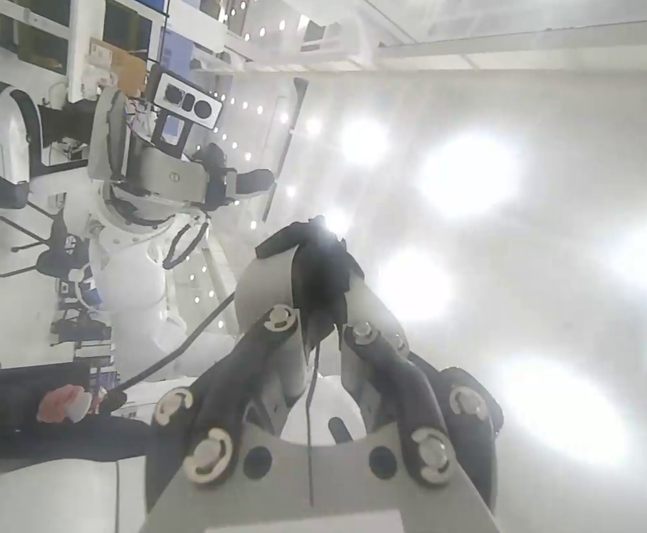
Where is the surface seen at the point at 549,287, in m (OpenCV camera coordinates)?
(2.129, 0.193, 2.697)

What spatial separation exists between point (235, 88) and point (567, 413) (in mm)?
8083

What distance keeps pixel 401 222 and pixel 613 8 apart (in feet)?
9.01

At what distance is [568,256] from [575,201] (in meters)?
0.51

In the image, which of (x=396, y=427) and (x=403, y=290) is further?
(x=403, y=290)

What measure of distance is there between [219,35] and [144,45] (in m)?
4.22

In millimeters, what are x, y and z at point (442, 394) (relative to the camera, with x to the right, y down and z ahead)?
(31, 33, 77)

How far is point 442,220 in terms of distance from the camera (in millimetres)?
3572

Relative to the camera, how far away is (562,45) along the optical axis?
2.59 metres

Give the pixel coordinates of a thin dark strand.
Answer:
[308,405]

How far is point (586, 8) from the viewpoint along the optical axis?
259.1 cm

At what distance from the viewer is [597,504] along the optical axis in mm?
2393

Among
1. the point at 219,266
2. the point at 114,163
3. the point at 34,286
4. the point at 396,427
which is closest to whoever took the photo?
the point at 396,427

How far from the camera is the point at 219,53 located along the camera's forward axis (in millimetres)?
5950

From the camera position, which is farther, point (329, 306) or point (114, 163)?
point (114, 163)

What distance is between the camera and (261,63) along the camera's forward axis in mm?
6227

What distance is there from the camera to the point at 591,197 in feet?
8.20

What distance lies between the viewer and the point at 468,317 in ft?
10.68
